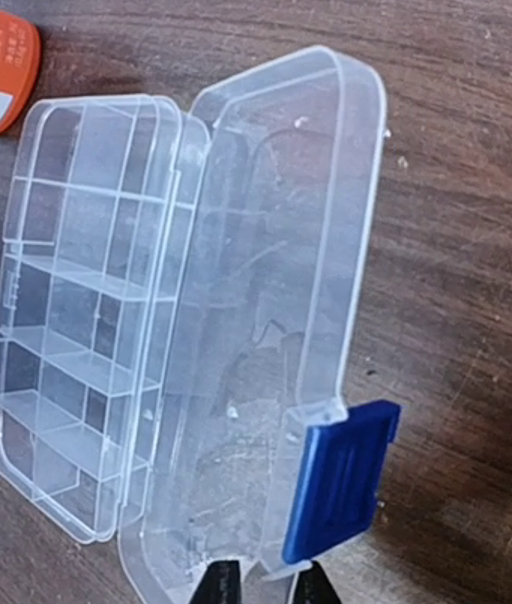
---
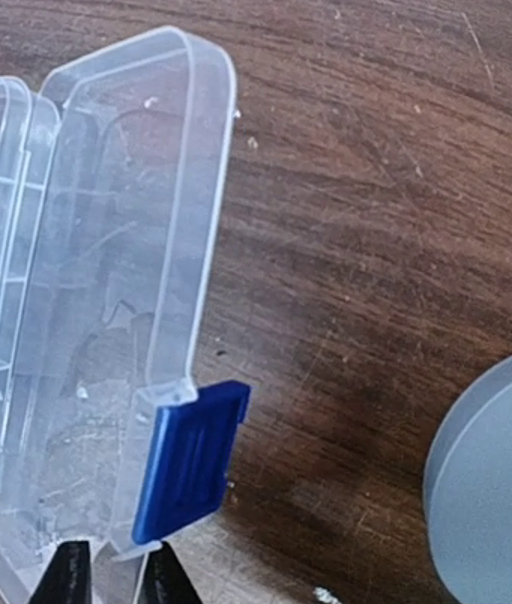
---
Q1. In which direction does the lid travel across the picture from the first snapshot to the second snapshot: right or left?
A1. left

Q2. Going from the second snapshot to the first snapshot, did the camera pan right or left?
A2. left

